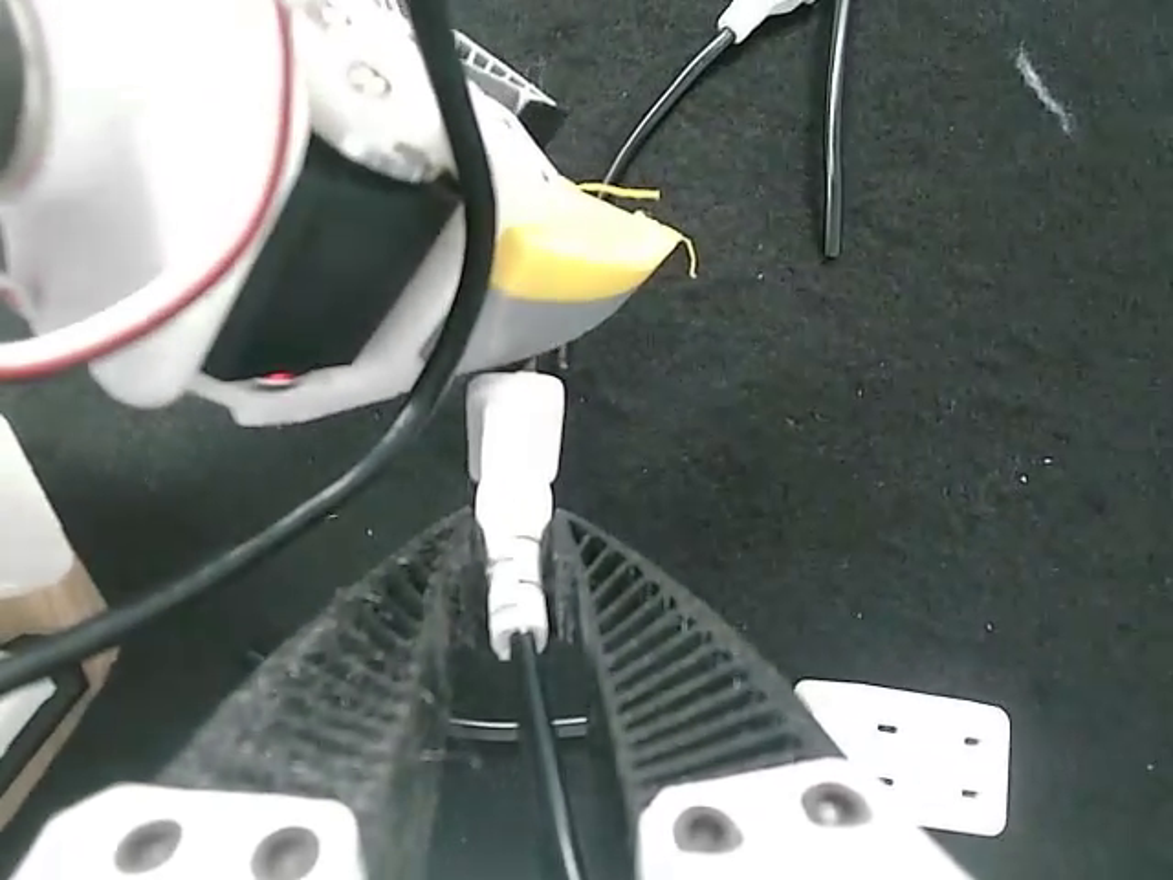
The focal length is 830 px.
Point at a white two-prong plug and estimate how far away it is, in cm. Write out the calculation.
Pixel: (514, 435)
Edge pixels: (515, 373), (515, 635)
Span in the image = 635 - 373 = 262 px
True span ~ 4.2 cm
Distance = focal length * true span / span in the image = 830 * 4.2 / 262 = 13.3 cm
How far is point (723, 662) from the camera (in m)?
0.097
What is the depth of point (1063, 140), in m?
0.272
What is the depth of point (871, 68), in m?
0.266
